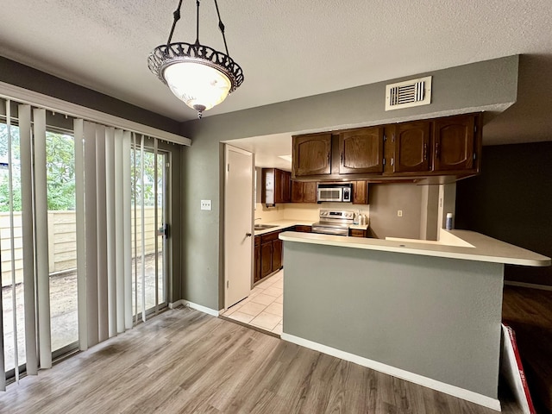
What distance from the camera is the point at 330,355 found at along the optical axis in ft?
7.34

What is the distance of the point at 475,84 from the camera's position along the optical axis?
5.63 ft

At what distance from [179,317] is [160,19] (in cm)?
298

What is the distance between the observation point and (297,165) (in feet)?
8.36

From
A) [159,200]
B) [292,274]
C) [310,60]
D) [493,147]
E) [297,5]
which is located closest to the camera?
[297,5]

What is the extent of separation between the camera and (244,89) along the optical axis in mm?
2188

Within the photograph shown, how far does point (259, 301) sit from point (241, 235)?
39.6 inches

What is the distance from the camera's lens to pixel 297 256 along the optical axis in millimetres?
2445

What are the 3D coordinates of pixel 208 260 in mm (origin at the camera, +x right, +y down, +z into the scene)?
(-880, 689, 2994)

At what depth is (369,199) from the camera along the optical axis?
194 inches

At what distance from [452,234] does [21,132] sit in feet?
13.5

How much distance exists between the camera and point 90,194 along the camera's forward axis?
85.1 inches

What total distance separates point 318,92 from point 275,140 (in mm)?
729

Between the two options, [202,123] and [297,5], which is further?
[202,123]

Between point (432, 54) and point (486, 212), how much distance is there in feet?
12.0

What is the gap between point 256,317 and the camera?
291 cm

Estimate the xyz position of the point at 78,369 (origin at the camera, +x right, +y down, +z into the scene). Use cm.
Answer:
(-170, 140, 198)

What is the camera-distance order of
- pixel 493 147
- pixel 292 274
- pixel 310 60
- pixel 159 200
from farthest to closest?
pixel 493 147
pixel 159 200
pixel 292 274
pixel 310 60

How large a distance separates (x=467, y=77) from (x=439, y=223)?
2.41m

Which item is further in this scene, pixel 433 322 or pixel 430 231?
pixel 430 231

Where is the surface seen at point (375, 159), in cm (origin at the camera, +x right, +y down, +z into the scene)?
(94, -44, 217)

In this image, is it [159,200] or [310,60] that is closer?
[310,60]

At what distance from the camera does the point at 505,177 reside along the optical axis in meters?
3.86
